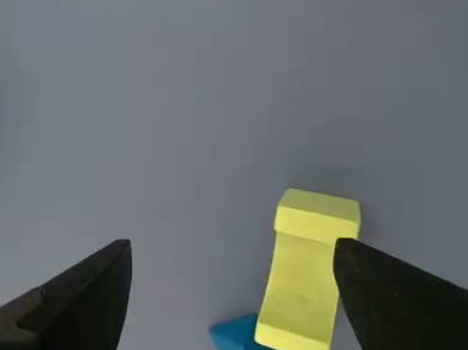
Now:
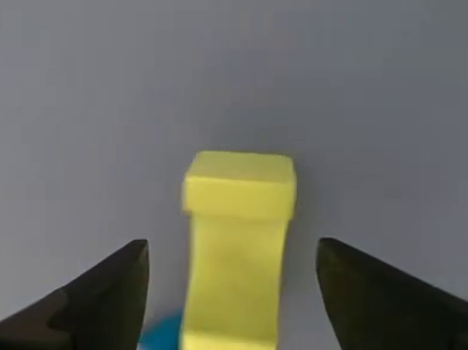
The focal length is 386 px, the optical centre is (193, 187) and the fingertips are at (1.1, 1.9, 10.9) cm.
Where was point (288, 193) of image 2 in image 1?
[351, 227]
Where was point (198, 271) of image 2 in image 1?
[274, 277]
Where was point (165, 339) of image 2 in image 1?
[243, 330]
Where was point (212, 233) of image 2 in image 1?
[290, 249]
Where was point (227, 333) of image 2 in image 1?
[290, 330]
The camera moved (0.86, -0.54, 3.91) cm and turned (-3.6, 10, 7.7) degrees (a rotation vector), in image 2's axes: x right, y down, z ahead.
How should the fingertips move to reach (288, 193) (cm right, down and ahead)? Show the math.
Same point in image 1: (351, 227)
Lens distortion: small
With the camera's turn undone = (351, 227) rotated by (3.6, -10, -7.7) degrees = (279, 185)
Disparity in x = 279 - 288 = -9 px, too small to triangulate
Depth by eye ≈ 11.1 cm
Right of the camera = (x - centre x) * depth / focal length = (288 - 193) * 11.1 / 386 = 2.7 cm
Down from the camera = (y - centre y) * depth / focal length = (193 - 187) * 11.1 / 386 = 0.2 cm
From the fingertips = (right, down, depth) - fingertips = (2.7, 0.2, 11.1) - (1.1, 1.9, 10.9) = (1.6, -1.7, 0.2) cm
Would the fingertips close on that exact spot? maybe
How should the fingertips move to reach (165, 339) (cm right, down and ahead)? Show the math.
Same point in image 1: (243, 330)
Lens distortion: small
With the camera's turn undone = (243, 330) rotated by (3.6, -10, -7.7) degrees = (192, 298)
Disparity in y = 298 - 339 = -41 px
Pixels from centre = 298 - 187 = 111 px
Depth = (focal length * move down - pixels from centre * move ahead) / disparity = (386 * (-0.54) - 111 * 3.91) / (-41) = (-208.44 - 434.01) / (-41) = -642.45 / (-41) = 15.7 cm
Right of the camera = (x - centre x) * depth / focal length = (165 - 193) * 15.7 / 386 = -1.1 cm
Down from the camera = (y - centre y) * depth / focal length = (339 - 187) * 15.7 / 386 = 6.2 cm
From the fingertips = (right, down, depth) - fingertips = (-1.1, 6.2, 15.7) - (1.1, 1.9, 10.9) = (-2.2, 4.3, 4.8) cm
Would the fingertips close on that exact spot? no
